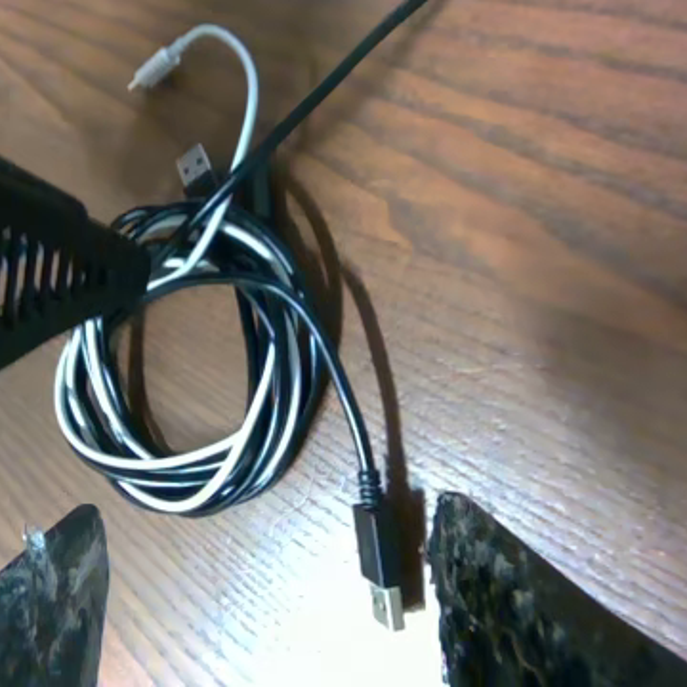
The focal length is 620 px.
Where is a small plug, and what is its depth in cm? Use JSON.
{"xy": [371, 516], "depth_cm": 17.2}
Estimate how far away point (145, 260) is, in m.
0.18
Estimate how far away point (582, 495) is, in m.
0.15
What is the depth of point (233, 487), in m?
0.20
